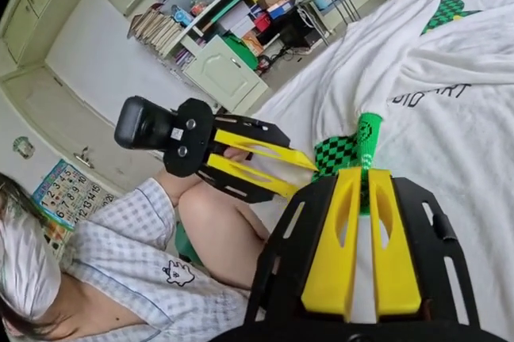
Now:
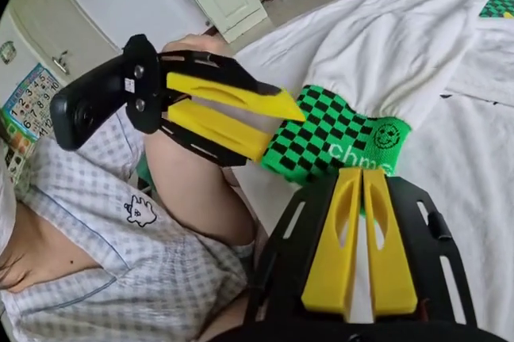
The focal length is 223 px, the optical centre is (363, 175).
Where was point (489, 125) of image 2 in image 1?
[456, 115]
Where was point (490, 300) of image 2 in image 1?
[496, 265]
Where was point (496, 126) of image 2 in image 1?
[462, 113]
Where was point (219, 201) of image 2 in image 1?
[252, 253]
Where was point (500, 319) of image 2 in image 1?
[513, 282]
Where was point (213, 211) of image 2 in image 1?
[249, 262]
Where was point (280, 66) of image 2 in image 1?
[285, 121]
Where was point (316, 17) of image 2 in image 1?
[302, 76]
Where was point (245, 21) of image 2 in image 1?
[249, 96]
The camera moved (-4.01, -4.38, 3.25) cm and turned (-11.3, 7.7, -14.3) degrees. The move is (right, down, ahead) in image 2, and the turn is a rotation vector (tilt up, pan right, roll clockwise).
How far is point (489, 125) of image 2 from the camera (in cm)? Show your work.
In image 1: (456, 115)
Lens distortion: too large to triangulate
Estimated depth ≈ 22.8 cm
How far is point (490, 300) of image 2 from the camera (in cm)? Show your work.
In image 1: (496, 265)
Lens distortion: too large to triangulate
Estimated depth ≈ 16.2 cm
